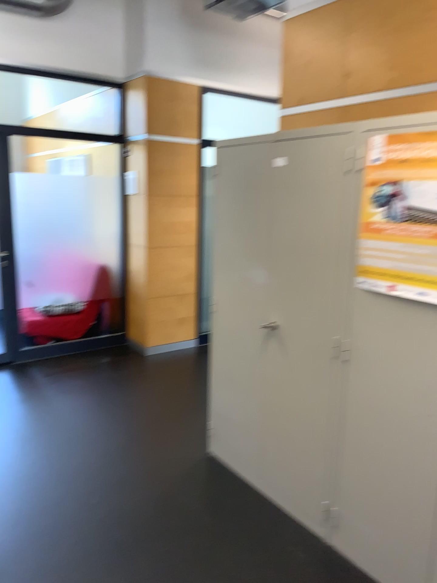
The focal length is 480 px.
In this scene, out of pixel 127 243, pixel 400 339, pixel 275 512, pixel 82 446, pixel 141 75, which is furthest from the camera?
pixel 127 243

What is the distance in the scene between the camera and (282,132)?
8.93 feet

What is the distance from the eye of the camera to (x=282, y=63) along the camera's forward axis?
291cm

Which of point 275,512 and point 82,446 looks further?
point 82,446

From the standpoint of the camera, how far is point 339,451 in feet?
6.97

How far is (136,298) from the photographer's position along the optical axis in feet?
15.7

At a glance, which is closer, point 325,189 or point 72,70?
point 325,189

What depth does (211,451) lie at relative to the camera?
295 cm

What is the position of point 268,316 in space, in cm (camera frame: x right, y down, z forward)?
(25, 16, 242)

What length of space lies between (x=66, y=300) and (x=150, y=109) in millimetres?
2006

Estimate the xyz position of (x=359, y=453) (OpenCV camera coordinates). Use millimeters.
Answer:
(597, 706, 2033)

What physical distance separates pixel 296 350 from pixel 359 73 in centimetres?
144

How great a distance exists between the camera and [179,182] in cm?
484

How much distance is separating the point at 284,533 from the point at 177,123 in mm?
3689

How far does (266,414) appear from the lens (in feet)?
8.21

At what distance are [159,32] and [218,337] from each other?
314 centimetres

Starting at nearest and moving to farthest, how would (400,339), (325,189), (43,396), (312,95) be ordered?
(400,339)
(325,189)
(312,95)
(43,396)

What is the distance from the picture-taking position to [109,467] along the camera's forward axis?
9.39ft

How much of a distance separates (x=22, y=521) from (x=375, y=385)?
5.95 feet

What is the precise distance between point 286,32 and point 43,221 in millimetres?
2800

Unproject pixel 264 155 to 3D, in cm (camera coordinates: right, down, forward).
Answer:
(23, -63, 236)

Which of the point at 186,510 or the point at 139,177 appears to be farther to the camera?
the point at 139,177

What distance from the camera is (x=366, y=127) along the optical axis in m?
1.88
